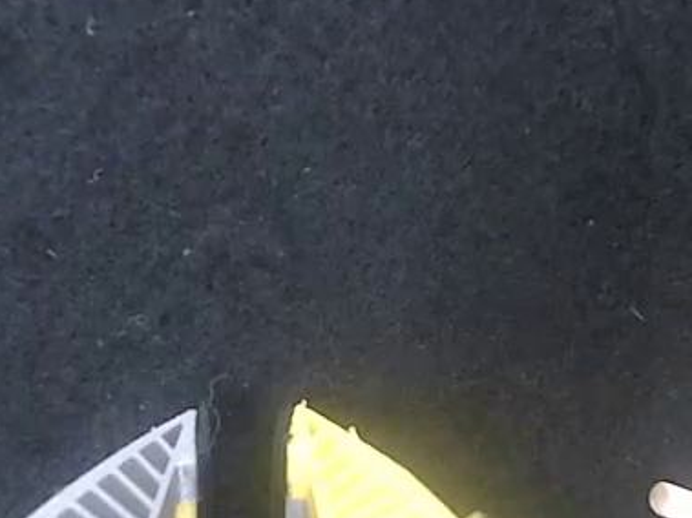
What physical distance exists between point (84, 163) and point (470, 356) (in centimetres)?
6.9

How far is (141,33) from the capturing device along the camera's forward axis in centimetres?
12.7

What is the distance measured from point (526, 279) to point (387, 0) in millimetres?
50

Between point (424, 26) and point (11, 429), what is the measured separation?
90 millimetres

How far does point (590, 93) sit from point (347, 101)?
0.132 feet

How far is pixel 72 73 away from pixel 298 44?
0.035m

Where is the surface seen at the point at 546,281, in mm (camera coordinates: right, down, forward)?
(33, 4, 140)

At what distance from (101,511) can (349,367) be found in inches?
1.85

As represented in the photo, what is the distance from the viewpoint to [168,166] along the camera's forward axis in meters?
0.128

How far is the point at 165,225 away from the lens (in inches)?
5.03

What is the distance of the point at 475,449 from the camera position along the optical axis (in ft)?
0.452

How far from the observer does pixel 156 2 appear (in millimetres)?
128

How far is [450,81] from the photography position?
136mm

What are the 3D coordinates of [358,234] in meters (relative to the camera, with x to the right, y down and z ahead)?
(0.002, -0.004, 0.134)

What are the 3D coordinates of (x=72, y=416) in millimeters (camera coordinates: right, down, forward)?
(-42, 24, 125)

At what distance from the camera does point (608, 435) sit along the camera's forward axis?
0.142m

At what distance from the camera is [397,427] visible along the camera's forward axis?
13.5 cm

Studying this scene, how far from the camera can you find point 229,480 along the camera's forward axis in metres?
0.130
